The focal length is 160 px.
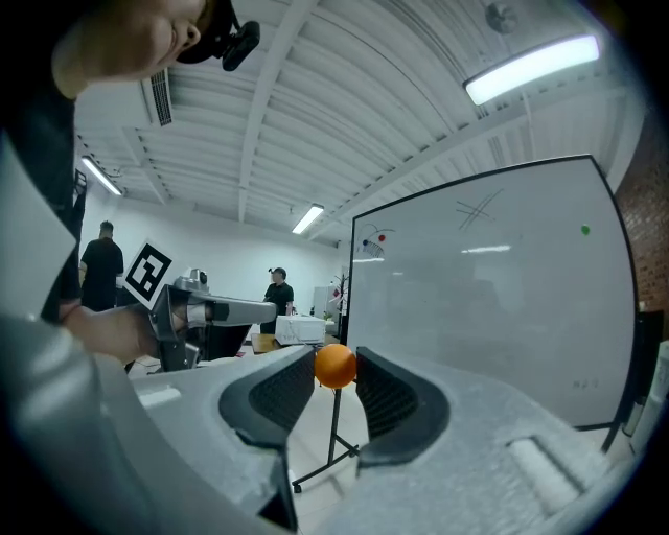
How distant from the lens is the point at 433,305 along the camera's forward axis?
0.51m

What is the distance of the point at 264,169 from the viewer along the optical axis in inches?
78.61

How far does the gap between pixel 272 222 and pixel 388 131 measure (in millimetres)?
3177

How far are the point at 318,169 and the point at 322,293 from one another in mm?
2525

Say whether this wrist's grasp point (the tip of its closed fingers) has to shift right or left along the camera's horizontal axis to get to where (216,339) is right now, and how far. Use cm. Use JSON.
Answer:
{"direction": "left", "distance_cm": 15.9}

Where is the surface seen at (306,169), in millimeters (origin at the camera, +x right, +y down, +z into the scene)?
(-404, -1391, 1994)

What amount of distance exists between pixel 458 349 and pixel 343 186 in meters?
2.45

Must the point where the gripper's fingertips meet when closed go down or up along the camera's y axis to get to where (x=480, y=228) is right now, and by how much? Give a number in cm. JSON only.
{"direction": "up", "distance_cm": 19.2}

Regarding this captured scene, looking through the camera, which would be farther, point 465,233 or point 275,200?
point 275,200

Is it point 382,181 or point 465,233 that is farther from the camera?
point 382,181

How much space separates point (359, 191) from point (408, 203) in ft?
6.36

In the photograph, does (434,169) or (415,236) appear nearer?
(415,236)

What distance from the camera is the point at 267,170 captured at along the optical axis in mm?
2022

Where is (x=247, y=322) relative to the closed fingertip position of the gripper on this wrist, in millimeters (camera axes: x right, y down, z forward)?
(-101, 13, 66)

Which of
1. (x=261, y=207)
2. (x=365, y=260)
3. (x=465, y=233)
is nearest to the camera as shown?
(x=465, y=233)

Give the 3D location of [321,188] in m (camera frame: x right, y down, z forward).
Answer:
(-0.227, -1.288, 2.378)

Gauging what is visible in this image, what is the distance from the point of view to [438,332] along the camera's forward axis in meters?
0.47

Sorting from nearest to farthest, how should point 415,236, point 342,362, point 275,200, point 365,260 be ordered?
point 342,362, point 415,236, point 365,260, point 275,200

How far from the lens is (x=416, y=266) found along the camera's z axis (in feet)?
1.93

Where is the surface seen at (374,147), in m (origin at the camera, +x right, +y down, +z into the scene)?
(0.450, -1.388, 1.530)

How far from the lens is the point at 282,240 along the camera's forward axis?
12.451ft

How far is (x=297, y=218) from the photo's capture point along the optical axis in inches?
137.33

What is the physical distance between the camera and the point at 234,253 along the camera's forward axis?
321.7 cm

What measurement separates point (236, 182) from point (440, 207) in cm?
291.2

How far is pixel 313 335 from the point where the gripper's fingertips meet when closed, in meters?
1.53

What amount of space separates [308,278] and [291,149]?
2.91 m

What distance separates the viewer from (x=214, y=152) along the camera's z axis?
156.2 cm
